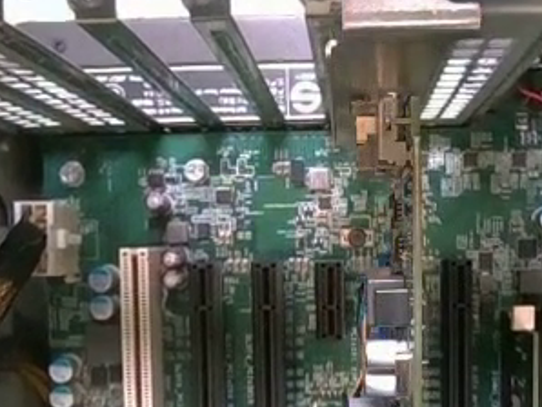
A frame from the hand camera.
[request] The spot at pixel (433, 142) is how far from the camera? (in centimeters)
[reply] approx. 23 cm
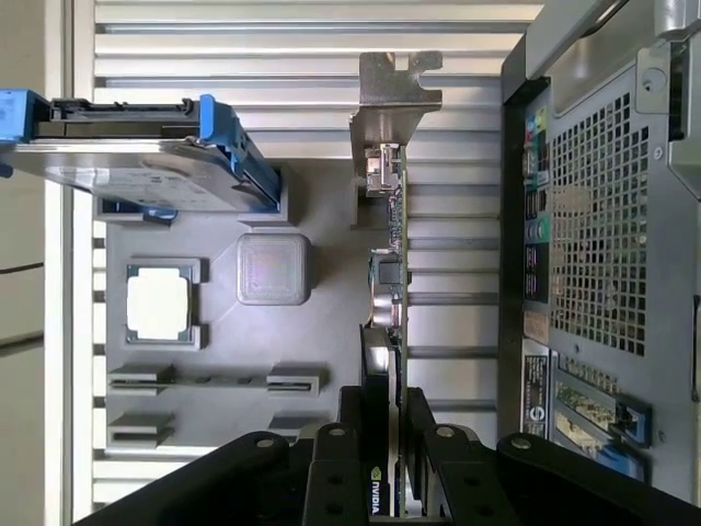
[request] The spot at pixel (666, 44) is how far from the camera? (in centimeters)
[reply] approx. 16 cm
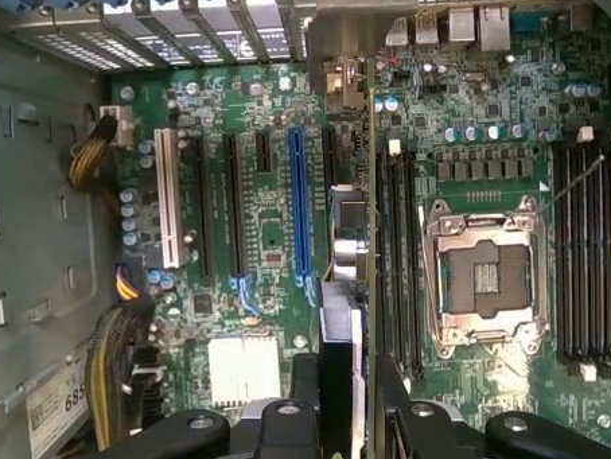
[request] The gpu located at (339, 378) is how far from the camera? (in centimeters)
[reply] approx. 14 cm
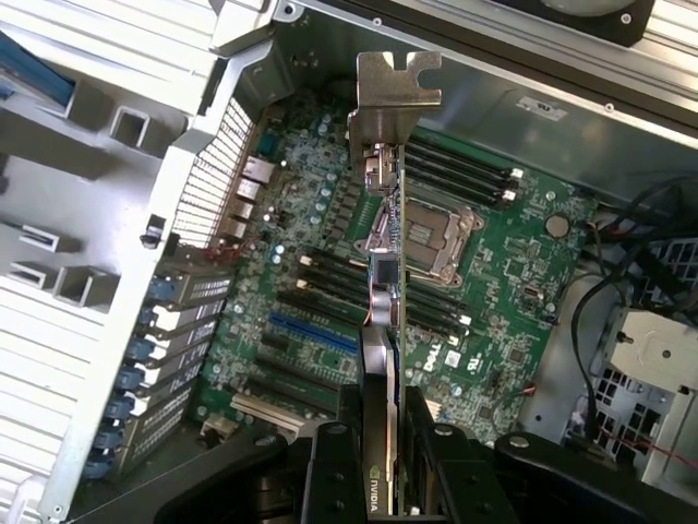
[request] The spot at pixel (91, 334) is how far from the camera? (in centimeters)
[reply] approx. 42 cm
